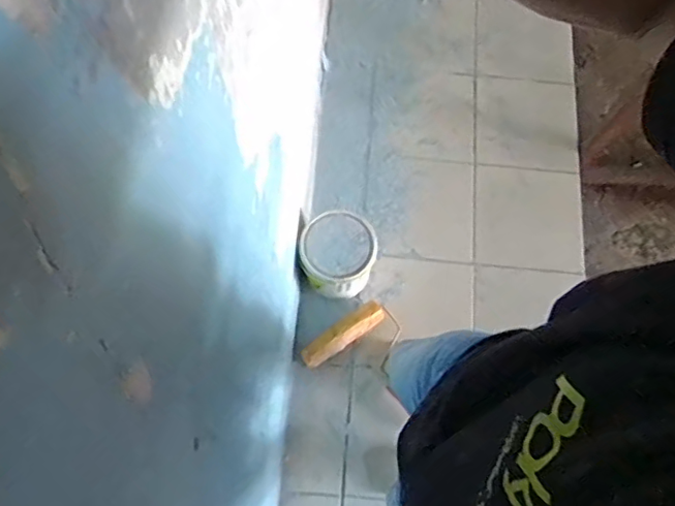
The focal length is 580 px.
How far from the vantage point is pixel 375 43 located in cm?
170.1

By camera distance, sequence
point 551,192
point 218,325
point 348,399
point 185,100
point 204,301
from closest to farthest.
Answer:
point 185,100
point 204,301
point 218,325
point 348,399
point 551,192

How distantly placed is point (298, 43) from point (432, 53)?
40.0cm

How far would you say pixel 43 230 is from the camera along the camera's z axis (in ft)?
0.877

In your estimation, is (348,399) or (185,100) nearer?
(185,100)

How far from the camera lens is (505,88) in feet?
5.735

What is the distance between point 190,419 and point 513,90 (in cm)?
150.6

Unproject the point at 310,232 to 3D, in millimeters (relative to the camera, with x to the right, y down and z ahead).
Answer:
(-64, -48, 1392)

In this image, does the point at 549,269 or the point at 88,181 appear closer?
the point at 88,181

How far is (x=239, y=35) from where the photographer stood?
5.054ft

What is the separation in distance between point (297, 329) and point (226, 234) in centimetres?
78.2

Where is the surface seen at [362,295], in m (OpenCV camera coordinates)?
(0.066, 0.115, 1.551)

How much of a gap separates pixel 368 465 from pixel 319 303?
0.406 meters

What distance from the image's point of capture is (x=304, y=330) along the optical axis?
1.425 meters

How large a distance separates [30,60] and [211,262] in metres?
0.362

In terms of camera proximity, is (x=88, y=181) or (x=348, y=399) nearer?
(x=88, y=181)

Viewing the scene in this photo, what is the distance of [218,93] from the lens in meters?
0.568

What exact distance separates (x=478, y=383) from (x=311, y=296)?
100.7cm

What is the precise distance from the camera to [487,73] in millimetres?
1733

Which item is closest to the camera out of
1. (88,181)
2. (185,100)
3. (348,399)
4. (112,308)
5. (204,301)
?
(88,181)

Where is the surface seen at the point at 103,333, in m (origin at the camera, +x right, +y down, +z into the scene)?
(-0.138, 0.047, 0.343)

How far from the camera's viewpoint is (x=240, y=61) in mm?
1508

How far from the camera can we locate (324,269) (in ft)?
4.396
